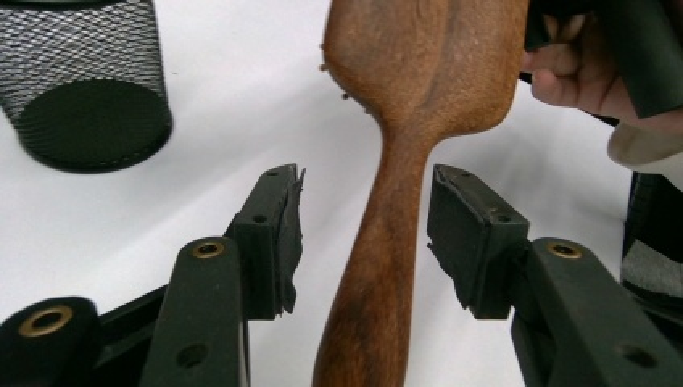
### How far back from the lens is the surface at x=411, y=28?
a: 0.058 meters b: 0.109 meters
b

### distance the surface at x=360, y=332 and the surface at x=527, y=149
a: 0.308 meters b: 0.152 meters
a

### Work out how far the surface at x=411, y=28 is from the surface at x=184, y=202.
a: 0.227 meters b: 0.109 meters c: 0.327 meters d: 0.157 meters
d

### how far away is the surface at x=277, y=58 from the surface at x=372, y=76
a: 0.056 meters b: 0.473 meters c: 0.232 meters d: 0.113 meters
c

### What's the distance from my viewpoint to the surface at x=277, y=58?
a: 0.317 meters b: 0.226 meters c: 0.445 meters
a

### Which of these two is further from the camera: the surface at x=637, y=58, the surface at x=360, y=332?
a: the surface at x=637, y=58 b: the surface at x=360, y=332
a

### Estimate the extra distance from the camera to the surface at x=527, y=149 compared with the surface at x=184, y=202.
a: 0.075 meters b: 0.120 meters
b

